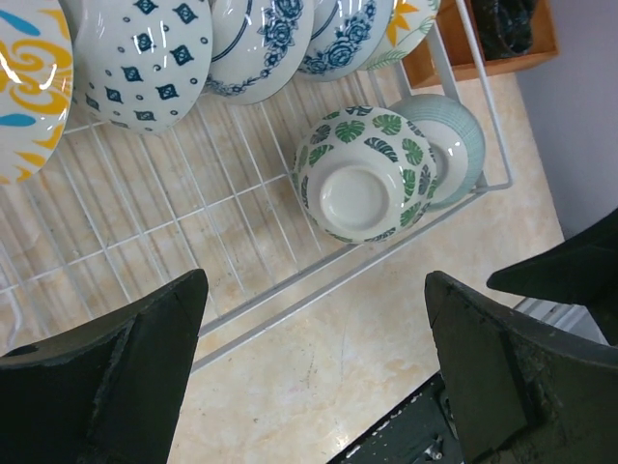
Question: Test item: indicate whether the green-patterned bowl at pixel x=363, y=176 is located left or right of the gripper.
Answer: Should be right.

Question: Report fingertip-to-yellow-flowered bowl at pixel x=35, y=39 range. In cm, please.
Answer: Approximately 17.8 cm.

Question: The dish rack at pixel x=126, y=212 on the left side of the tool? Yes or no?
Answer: yes

